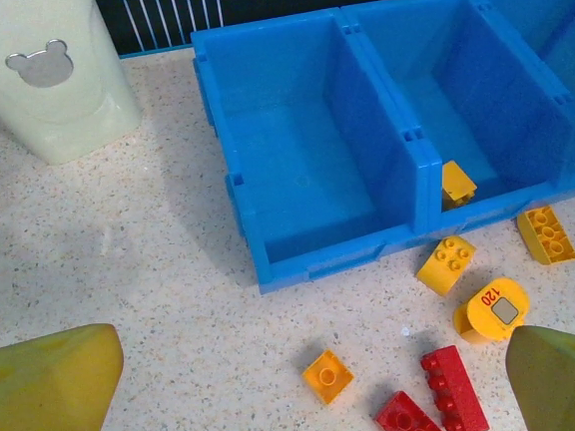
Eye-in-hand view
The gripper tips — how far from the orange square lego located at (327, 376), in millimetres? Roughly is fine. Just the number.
249

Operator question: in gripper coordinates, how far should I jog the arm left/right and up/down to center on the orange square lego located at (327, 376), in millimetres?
right by 14 and down by 197

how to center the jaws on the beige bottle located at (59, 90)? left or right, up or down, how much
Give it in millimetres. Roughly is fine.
left by 231 and up by 6

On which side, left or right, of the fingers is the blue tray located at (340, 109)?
right

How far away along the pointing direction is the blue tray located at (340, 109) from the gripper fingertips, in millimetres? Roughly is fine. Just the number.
369

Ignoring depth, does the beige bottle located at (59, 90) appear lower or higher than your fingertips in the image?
higher

